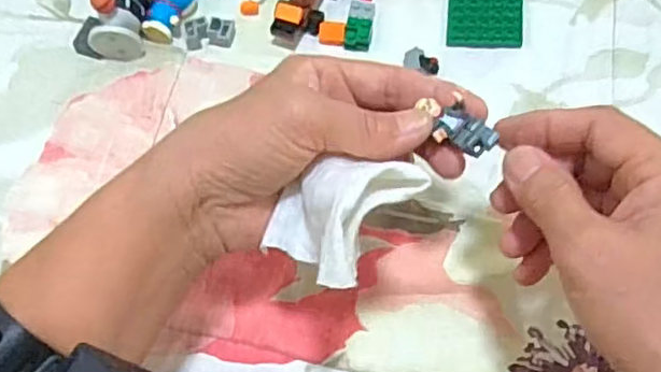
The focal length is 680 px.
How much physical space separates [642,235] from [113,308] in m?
0.205

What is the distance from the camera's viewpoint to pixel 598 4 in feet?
1.422

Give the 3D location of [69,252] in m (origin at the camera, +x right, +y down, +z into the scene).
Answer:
(-0.101, 0.027, 0.275)

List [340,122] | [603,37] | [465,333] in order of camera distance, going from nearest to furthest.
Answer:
[340,122]
[465,333]
[603,37]

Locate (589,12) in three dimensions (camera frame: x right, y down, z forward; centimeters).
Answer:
(16.6, -11.1, 43.1)

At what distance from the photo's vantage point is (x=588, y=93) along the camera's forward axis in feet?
1.335

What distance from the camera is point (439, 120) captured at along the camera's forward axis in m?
0.297

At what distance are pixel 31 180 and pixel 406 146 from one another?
0.241 m

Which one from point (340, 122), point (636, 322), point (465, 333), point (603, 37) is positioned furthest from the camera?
point (603, 37)

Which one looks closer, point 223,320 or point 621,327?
point 621,327

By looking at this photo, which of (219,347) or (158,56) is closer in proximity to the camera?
(219,347)

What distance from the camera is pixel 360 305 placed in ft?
1.210

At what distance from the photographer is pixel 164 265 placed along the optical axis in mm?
286

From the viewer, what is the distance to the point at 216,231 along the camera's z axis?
0.960 ft

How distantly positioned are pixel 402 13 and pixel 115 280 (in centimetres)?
26.6

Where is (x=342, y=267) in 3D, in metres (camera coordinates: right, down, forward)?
(0.005, 0.029, 0.238)

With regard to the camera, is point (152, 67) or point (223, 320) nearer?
point (223, 320)

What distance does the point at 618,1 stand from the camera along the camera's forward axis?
0.433 m

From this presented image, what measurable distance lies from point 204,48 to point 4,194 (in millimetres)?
146

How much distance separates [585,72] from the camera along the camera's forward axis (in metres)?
0.413

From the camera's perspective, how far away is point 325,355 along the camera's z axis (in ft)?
1.179

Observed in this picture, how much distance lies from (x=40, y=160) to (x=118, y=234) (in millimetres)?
174

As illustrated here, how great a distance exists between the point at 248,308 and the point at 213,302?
0.019 meters
